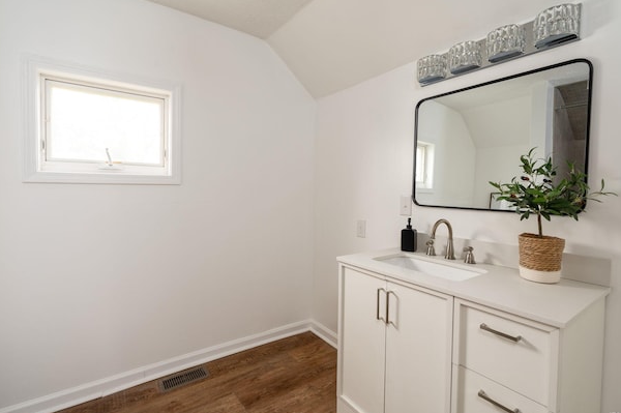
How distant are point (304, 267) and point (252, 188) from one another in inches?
35.2

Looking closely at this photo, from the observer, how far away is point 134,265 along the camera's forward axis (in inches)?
74.5

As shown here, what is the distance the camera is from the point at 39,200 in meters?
1.60

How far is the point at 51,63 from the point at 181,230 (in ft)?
3.97

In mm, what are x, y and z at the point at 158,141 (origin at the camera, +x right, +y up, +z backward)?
(-1098, 471, -2060)

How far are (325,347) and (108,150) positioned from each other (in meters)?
2.19

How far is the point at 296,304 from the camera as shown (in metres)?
2.65

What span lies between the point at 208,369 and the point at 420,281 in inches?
67.0

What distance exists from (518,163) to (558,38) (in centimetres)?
52

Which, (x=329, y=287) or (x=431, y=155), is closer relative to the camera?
(x=431, y=155)

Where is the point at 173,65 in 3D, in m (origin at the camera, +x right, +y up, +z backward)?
(-0.95, 0.97, -1.96)

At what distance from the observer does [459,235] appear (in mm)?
1624

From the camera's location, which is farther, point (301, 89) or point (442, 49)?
point (301, 89)

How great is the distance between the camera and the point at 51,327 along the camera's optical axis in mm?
1661

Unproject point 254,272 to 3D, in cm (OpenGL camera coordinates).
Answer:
(-47, -55, -240)

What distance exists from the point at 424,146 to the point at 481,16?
27.1 inches

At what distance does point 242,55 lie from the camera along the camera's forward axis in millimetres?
2251

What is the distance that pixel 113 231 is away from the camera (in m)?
1.82

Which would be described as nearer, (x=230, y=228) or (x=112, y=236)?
(x=112, y=236)

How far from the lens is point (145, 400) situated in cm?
176

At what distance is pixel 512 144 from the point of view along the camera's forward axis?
1.42 metres
